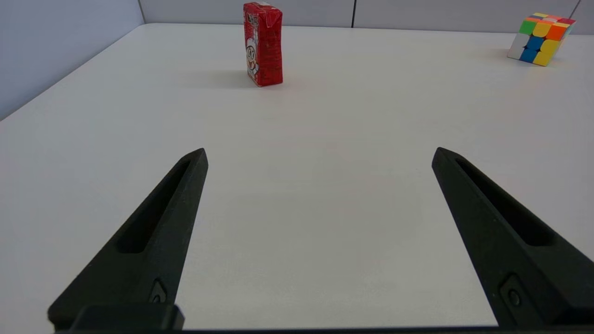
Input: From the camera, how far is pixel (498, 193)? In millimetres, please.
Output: 92 millimetres
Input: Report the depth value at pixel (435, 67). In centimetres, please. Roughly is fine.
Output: 44 centimetres
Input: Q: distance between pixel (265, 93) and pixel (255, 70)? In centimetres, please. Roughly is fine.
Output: 3 centimetres
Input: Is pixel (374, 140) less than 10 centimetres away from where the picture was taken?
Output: no
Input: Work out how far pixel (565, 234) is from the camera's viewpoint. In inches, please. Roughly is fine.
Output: 8 inches
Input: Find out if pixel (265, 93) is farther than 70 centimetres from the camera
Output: no
